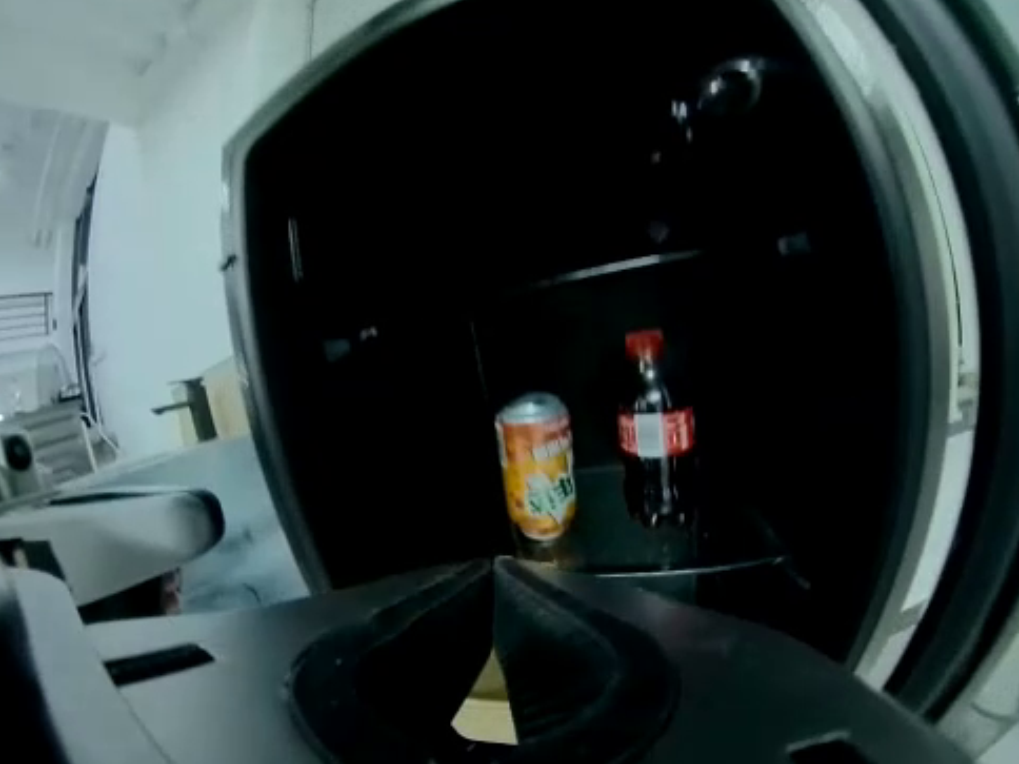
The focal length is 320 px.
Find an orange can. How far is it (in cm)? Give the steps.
Location: (533, 466)
Edges: (501, 475), (574, 466)
Size in the image = sqrt((574 - 501)^2 + (475 - 466)^2) = 74 px
Physical size ≈ 6.3 cm
Depth = focal length * physical size / size in the image = 320 * 6.3 / 74 = 27.2 cm
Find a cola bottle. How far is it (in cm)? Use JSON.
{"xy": [653, 430], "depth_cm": 22.5}
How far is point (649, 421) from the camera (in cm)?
22.6
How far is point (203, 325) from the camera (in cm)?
79.0
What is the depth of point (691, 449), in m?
0.225
